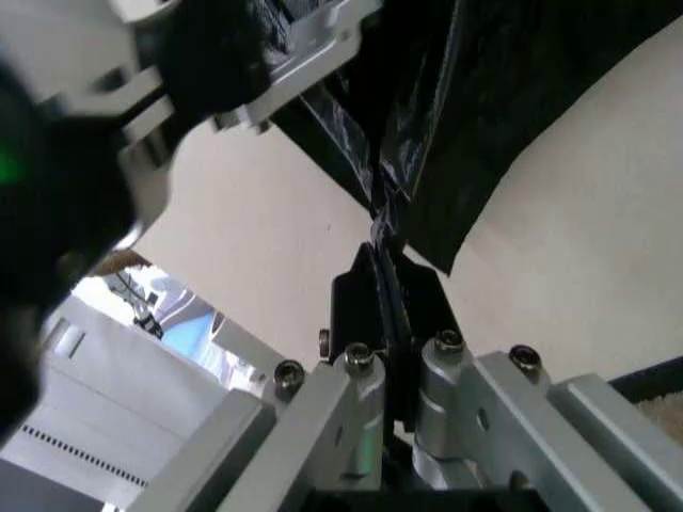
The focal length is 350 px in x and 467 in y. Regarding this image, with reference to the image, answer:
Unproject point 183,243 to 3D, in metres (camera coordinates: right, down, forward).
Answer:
(-0.237, -0.014, 0.532)

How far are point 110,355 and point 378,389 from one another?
3.745 ft

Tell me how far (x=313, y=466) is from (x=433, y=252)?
1.086 feet

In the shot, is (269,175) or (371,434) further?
(269,175)

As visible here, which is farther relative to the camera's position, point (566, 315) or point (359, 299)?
point (566, 315)

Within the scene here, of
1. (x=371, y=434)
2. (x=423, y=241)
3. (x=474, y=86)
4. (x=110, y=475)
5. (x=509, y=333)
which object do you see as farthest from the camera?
(x=110, y=475)

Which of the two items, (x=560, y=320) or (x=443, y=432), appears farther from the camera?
(x=560, y=320)

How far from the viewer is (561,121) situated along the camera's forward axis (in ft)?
1.02

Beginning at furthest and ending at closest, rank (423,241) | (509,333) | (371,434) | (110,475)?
(110,475) > (509,333) > (423,241) > (371,434)

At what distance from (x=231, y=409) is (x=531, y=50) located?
290 mm

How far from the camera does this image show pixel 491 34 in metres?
0.25

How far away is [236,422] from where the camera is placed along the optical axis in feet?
0.23

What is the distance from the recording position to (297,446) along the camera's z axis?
0.203 feet

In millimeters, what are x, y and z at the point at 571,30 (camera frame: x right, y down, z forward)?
(172, -124, 252)

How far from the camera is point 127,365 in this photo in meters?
1.01

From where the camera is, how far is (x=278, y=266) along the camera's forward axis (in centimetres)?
51.2

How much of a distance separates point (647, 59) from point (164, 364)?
1.17 meters

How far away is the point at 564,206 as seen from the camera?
36.0 centimetres

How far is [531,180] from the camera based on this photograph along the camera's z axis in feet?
1.16

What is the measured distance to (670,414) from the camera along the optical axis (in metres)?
0.47

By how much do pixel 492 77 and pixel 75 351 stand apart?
1.12 m

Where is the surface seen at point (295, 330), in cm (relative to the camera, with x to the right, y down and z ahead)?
(-7.3, 9.5, 59.7)

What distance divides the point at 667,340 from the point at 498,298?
0.21m
